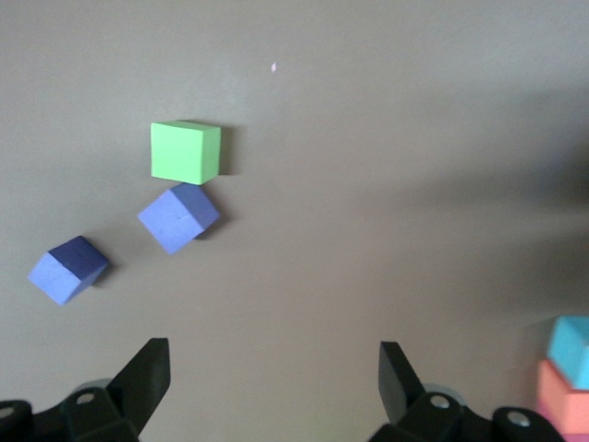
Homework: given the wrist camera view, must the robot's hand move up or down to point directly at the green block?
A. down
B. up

B. up

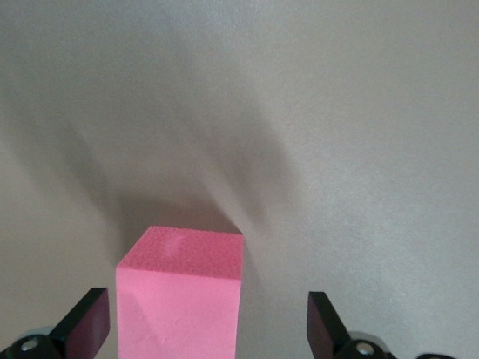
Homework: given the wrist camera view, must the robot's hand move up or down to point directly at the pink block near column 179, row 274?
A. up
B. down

A. up

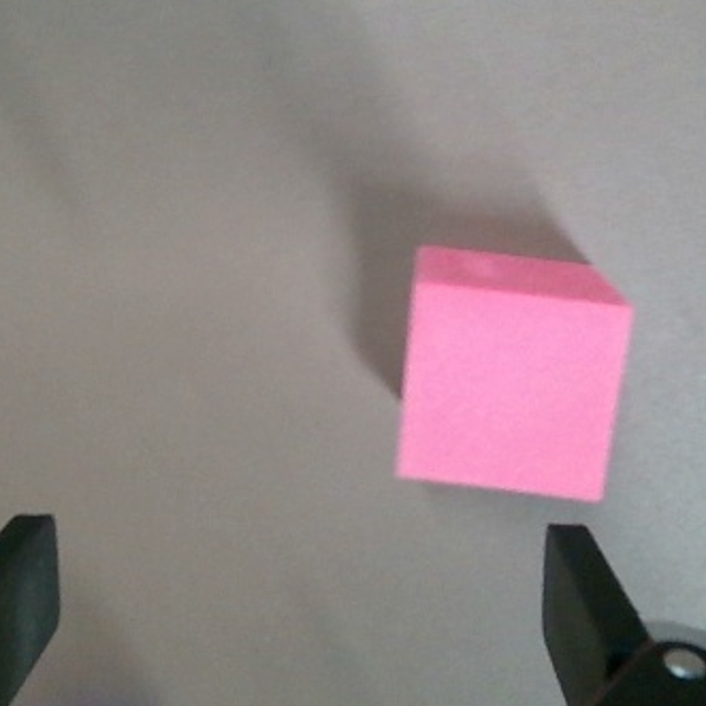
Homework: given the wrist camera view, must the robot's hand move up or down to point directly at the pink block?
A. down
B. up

B. up

